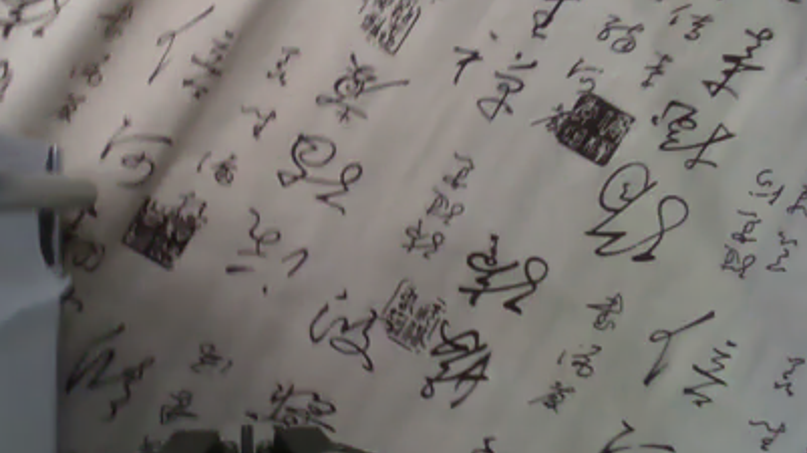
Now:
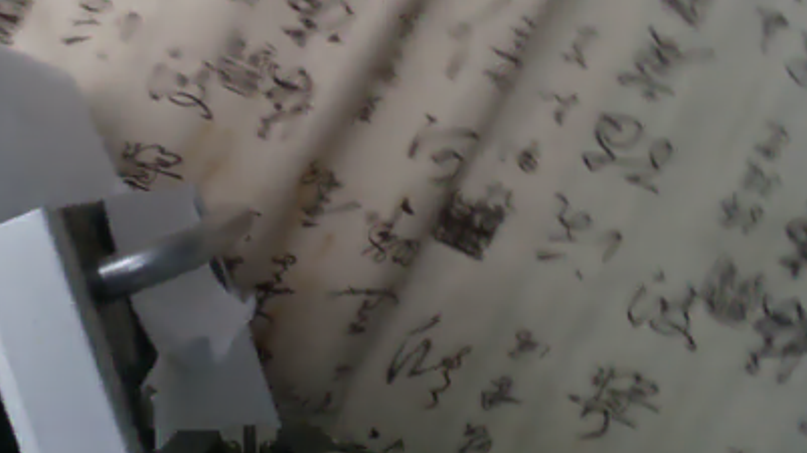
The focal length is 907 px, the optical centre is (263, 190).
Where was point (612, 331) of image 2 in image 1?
[293, 348]
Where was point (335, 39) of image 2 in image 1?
[39, 33]
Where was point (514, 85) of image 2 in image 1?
[213, 96]
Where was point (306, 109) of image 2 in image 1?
[1, 102]
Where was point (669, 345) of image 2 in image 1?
[347, 365]
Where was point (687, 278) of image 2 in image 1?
[369, 300]
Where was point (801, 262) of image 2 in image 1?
[480, 291]
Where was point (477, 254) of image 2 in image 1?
[167, 264]
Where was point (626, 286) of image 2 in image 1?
[310, 304]
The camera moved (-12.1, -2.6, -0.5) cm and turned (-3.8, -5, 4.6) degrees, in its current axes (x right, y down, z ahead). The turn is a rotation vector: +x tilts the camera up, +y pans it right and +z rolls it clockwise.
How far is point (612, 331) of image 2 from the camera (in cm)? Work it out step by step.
Match in image 1: (293, 348)
Lens distortion: small
With the camera's turn undone = (293, 348) rotated by (3.8, 5, -4.6) degrees = (382, 282)
Disparity in x = 382 − 612 = -230 px
Pixels from centre = 382 − 263 = 119 px
Depth = (focal length × move right − pixels from centre × move ahead) / disparity = (907 × (-12.1) − 119 × (-0.5)) / (-230) = (-10974.7 − (-59.5)) / (-230) = -10915.2 / (-230) = 47.5 cm
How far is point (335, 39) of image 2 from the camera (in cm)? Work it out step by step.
Match in image 1: (39, 33)
Lens distortion: small
With the camera's turn undone = (39, 33) rotated by (3.8, 5, -4.6) degrees = (105, -11)
Disparity in x = 105 − 335 = -230 px
Pixels from centre = 105 − 263 = -158 px
Depth = (focal length × move right − pixels from centre × move ahead) / disparity = (907 × (-12.1) − (-158) × (-0.5)) / (-230) = (-10974.7 − 79) / (-230) = -11053.7 / (-230) = 48.1 cm
